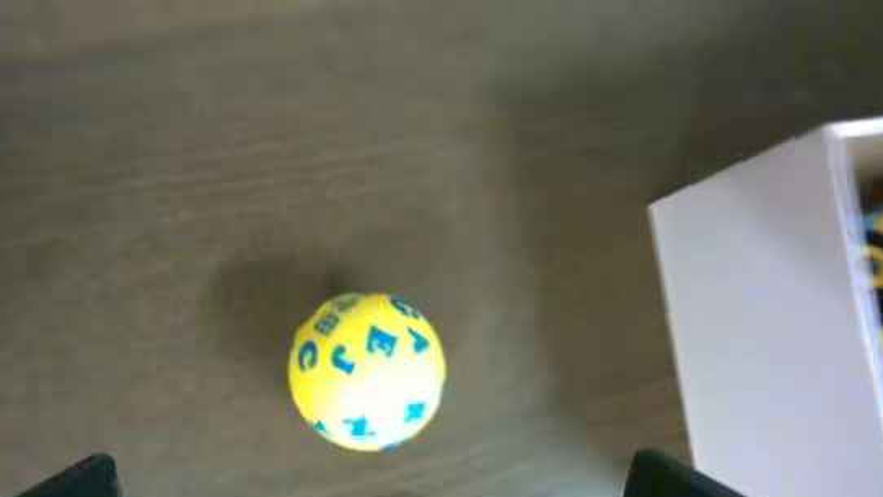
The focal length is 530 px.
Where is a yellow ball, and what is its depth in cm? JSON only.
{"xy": [365, 365], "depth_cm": 19.8}
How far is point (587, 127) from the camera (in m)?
0.282
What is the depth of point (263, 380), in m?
0.258
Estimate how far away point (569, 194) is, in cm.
27.7
